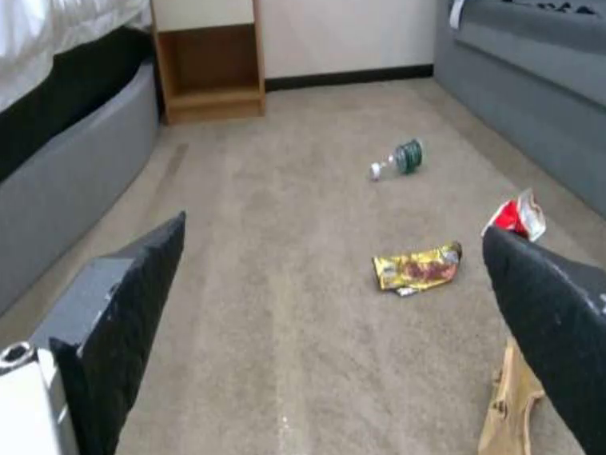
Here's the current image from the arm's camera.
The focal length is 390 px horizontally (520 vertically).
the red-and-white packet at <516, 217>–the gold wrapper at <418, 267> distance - 25.2 cm
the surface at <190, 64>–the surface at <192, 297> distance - 123.8 cm
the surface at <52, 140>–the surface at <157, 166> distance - 39.8 cm
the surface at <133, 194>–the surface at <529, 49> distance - 116.3 cm
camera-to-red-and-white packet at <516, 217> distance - 83.4 cm
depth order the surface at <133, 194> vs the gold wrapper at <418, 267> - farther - the surface at <133, 194>
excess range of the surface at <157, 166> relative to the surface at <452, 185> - 23.1 cm
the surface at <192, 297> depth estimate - 76.8 cm
